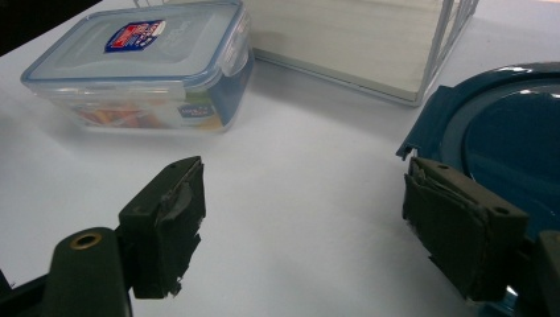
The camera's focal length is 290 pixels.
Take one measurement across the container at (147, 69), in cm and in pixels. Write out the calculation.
Real span ≈ 20.4 cm
Edges: (31, 66), (251, 66)
Span in pixels = 251 − 31 = 220 px
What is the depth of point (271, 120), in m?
0.268
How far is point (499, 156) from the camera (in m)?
0.144
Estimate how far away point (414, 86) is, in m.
0.244
